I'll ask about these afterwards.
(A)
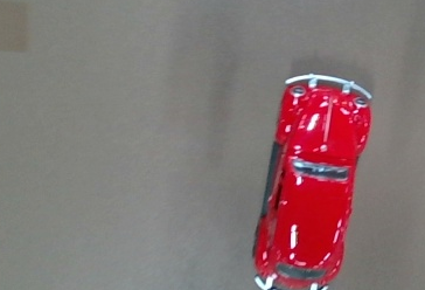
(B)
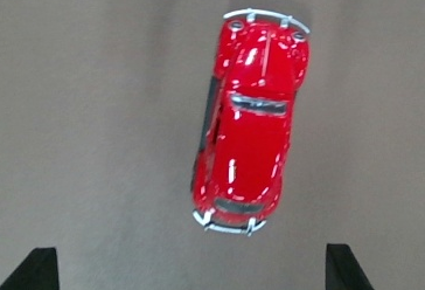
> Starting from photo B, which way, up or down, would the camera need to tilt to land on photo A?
up
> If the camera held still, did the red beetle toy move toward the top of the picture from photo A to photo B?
yes
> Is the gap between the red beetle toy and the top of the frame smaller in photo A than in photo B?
no
